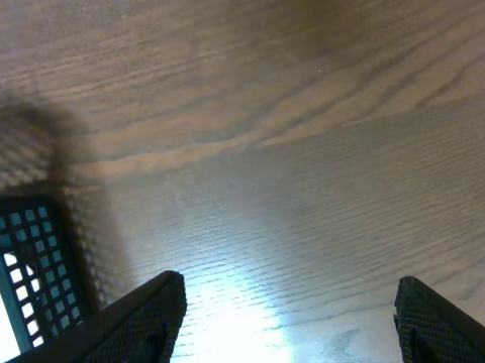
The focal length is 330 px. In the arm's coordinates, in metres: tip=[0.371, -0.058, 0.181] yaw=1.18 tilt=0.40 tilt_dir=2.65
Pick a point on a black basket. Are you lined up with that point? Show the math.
Black basket: at (15, 222)
Spot straight below the gripper: (280, 212)
Offset right in the image ≈ -0.184 m
Offset up in the image ≈ 0.001 m
Image right, in the arm's axes = (cos(yaw), sin(yaw)) = (cos(1.18), sin(1.18)) = (0.381, 0.925)
Image up, in the arm's axes = (-sin(yaw), cos(yaw)) = (-0.925, 0.381)
Move = offset right · image right + offset up · image up = -0.184 · (0.381, 0.925) + 0.001 · (-0.925, 0.381) = (-0.071, -0.170) m
Goal = tip + move = (0.371, -0.058) + (-0.071, -0.170) = (0.300, -0.228) m
Length of the move = √((-0.071)² + (-0.170)²) = 0.184 m
Lined up (within 0.02 m)? 0.184 ≥ 0.02, so no
